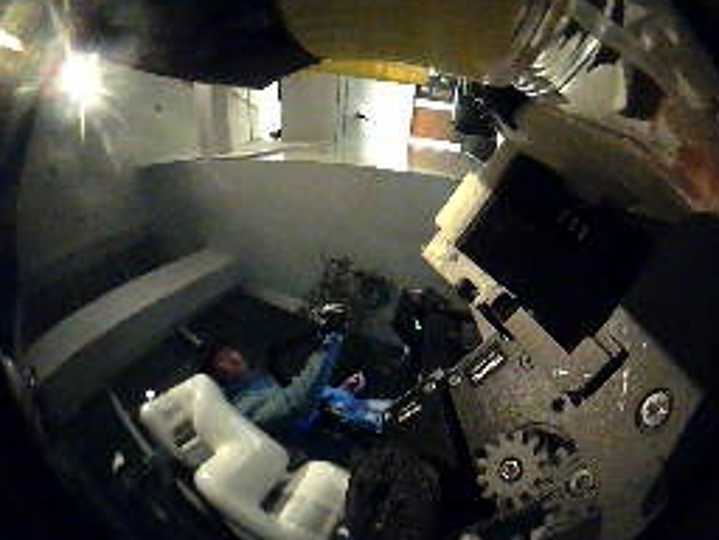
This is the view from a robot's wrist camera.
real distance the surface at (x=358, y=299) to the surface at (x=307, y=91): 13.7 ft.
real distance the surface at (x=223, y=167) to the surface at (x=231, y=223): 2.5 ft.
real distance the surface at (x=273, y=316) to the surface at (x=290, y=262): 3.0 ft.
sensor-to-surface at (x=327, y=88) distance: 10.7 ft.
